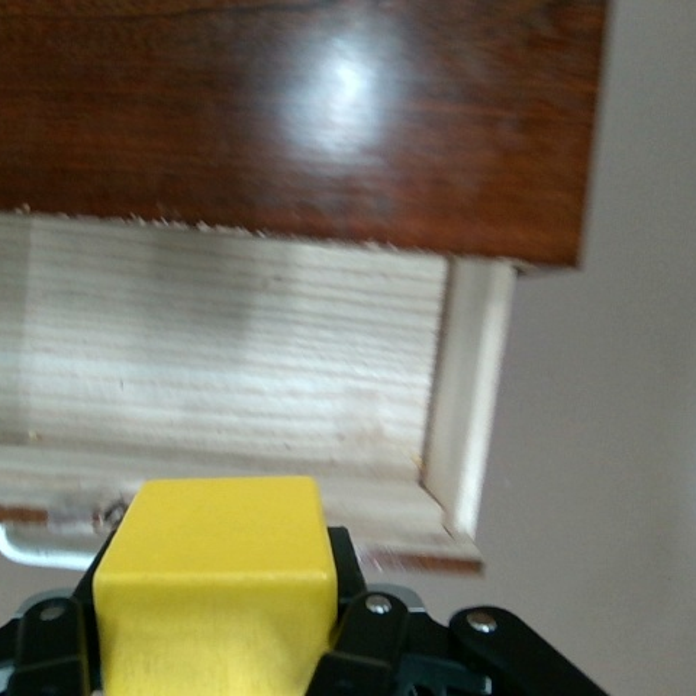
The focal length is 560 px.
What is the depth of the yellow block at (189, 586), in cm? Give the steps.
Physical size ≈ 4.8 cm
Endpoints: (94, 586), (335, 586)
Size in the image = 335 - 94 = 241 px
Distance = focal length * physical size / size in the image = 560 * 4.8 / 241 = 11.2 cm
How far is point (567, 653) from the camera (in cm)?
46.1
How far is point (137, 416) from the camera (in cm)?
31.7
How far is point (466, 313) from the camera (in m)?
0.294
